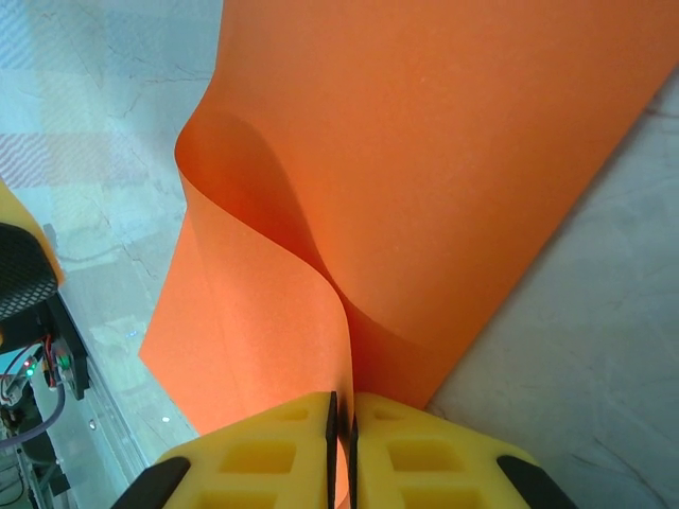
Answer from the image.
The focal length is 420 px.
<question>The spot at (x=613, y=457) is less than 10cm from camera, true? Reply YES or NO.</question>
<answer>YES.</answer>
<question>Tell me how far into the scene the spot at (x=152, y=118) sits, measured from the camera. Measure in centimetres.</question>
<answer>15cm.</answer>
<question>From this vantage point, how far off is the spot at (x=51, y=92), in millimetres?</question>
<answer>242mm.</answer>
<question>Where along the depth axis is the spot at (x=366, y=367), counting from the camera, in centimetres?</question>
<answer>9cm.</answer>
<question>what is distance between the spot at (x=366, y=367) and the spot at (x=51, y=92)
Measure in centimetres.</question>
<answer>26cm.</answer>
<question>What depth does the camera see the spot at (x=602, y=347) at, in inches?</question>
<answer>2in.</answer>
